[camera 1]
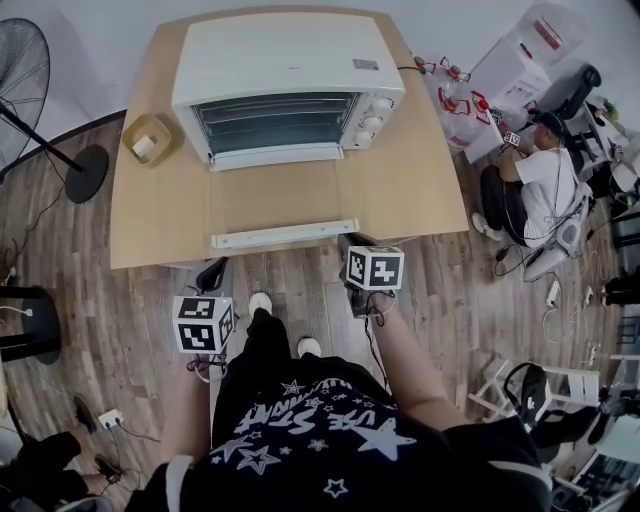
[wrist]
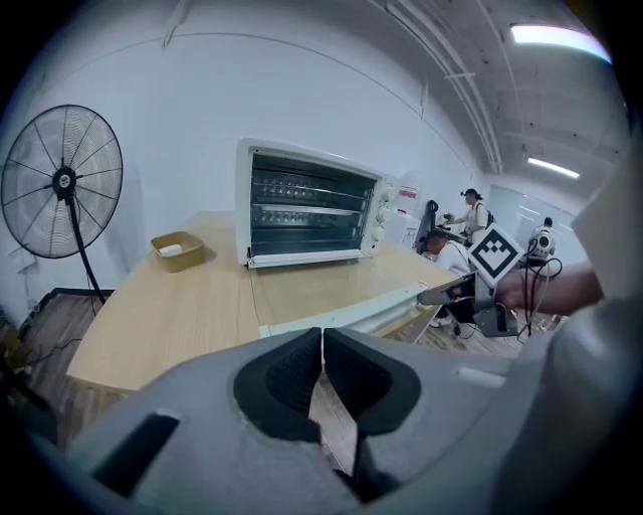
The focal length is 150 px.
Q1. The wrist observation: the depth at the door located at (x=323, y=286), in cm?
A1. 32 cm

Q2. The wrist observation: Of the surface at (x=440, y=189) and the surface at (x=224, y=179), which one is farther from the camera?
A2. the surface at (x=440, y=189)

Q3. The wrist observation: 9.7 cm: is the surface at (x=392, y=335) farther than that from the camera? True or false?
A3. true

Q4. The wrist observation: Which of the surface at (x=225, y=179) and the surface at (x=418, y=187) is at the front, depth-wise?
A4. the surface at (x=225, y=179)

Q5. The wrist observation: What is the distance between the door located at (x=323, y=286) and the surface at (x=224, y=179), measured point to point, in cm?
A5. 99 cm

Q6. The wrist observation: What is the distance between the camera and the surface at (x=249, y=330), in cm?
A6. 20 cm

